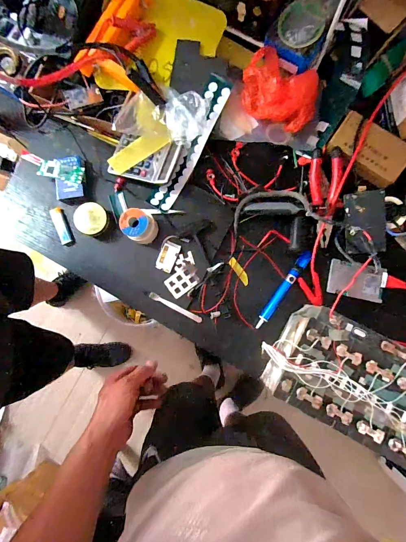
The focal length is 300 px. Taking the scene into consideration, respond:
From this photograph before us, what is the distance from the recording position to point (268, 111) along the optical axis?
22.54 inches

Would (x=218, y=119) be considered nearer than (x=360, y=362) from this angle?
No

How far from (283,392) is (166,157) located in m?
0.498

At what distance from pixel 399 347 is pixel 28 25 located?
98.6 centimetres

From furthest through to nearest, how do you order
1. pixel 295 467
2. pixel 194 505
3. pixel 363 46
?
pixel 363 46, pixel 295 467, pixel 194 505

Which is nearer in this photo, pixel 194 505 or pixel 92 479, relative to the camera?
pixel 194 505

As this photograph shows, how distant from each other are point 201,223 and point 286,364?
1.026 ft

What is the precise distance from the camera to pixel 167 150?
2.020ft

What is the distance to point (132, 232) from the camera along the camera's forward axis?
56.6cm

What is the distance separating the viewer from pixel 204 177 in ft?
2.080

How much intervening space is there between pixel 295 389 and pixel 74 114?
0.694 m

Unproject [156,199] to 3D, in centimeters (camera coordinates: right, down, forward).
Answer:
(-9.7, -14.9, 61.8)

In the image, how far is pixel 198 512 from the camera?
0.309 m

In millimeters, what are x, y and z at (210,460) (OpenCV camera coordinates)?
(10, 253, 397)

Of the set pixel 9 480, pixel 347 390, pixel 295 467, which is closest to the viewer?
pixel 295 467

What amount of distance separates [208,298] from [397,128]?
0.525 meters

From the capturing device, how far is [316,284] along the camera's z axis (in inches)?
23.55

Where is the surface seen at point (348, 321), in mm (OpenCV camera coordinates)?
(252, 87, 512)

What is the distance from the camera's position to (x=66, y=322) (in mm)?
1320

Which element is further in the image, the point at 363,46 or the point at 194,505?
the point at 363,46

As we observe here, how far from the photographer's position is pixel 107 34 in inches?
22.12

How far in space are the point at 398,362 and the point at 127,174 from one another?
23.99 inches

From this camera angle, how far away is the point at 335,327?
508 millimetres
